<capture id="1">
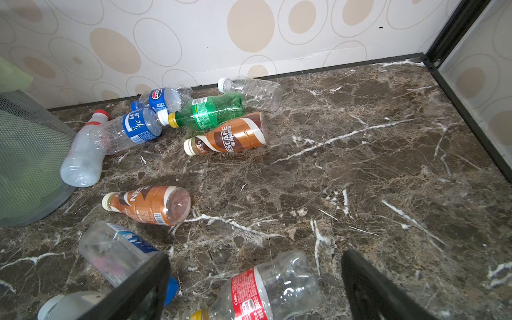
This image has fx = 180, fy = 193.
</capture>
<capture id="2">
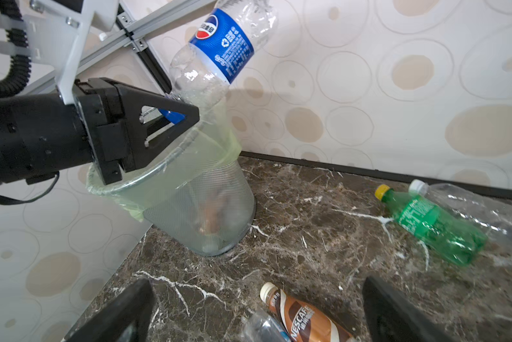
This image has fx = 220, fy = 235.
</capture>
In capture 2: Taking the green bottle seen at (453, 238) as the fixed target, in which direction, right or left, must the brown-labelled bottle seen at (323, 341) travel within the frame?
right
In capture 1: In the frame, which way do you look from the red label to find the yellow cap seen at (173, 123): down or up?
up
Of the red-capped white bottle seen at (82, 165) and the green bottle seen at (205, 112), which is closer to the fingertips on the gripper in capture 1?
the green bottle
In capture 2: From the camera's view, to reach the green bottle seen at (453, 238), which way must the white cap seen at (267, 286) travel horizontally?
right
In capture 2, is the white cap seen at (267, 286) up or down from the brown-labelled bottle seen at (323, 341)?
up
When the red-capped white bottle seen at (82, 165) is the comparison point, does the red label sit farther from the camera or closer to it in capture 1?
closer
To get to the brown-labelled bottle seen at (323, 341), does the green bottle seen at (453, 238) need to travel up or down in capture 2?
down
